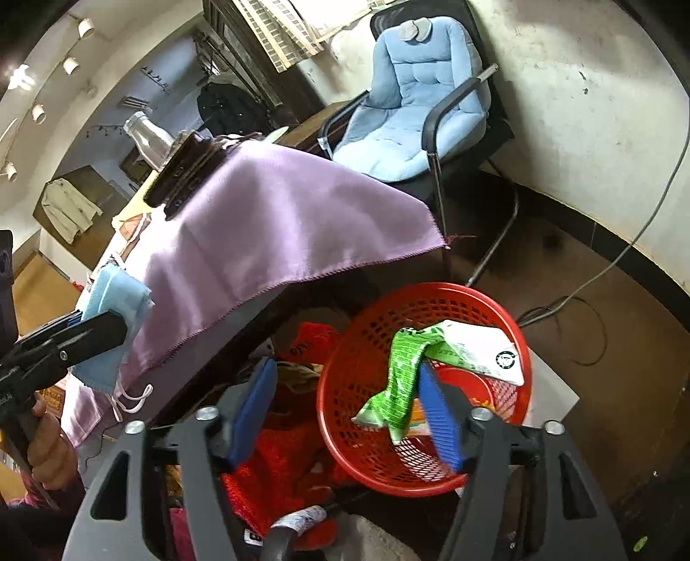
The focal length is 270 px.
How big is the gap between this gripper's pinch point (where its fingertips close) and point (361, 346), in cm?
17.8

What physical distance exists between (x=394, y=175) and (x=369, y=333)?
18.89 inches

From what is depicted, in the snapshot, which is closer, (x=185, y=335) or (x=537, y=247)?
(x=185, y=335)

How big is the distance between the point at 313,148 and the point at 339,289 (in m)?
1.21

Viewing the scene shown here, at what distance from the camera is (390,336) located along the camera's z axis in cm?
31.5

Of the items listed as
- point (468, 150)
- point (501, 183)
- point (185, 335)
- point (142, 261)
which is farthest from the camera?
point (501, 183)

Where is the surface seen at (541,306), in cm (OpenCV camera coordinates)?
(63.1, 4.3, 69.5)

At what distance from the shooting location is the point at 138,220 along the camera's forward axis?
746 mm

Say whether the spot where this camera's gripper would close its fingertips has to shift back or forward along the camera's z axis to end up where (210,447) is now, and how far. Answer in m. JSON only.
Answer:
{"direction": "back", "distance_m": 0.070}

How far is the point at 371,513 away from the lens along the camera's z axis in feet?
0.92

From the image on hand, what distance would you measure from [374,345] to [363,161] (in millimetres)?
616

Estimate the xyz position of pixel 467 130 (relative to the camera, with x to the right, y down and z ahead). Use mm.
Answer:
(294, -396, 512)

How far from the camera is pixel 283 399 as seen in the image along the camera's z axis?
42.3 centimetres

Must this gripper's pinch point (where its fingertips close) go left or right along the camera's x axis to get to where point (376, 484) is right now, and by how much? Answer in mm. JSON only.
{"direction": "right", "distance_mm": 24}

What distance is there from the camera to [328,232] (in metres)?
0.19

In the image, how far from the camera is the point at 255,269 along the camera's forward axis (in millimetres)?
212

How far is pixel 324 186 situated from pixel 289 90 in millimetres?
1937

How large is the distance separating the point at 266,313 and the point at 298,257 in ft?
0.35

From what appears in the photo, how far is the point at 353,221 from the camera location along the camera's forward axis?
20.0 centimetres

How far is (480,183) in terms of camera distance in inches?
40.45

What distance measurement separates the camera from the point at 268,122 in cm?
222.2

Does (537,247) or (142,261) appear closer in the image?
(142,261)

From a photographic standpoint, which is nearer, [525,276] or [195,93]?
[525,276]

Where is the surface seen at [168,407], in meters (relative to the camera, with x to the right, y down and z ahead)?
(-0.232, 0.148, 0.263)

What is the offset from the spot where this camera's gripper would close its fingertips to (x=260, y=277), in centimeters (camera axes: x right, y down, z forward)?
(-7.4, -5.0, 8.6)

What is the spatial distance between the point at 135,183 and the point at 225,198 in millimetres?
6061

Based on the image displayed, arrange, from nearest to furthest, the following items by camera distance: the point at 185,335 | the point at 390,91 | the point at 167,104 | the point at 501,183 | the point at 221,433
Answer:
the point at 221,433 → the point at 185,335 → the point at 390,91 → the point at 501,183 → the point at 167,104
